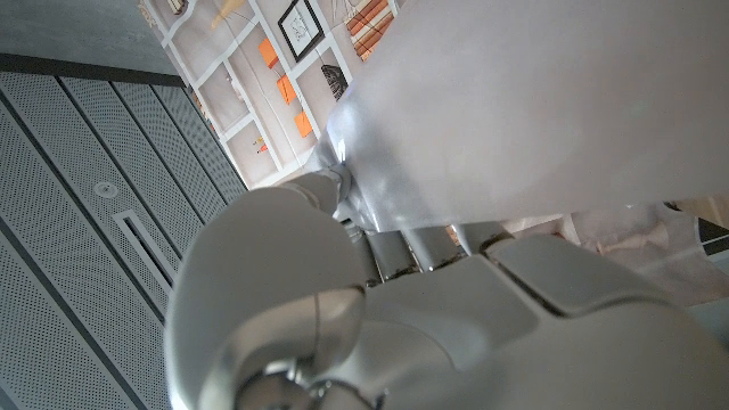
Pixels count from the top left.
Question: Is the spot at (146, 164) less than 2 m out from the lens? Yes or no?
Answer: Yes

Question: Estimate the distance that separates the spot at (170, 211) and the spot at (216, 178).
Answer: 0.37 m

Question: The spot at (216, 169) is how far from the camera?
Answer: 1.60 m

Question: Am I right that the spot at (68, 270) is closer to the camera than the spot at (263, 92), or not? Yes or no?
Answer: No

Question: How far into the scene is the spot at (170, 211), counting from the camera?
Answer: 1.26 m

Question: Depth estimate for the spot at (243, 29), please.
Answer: 0.69 m

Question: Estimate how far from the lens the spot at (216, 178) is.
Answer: 1.57 m

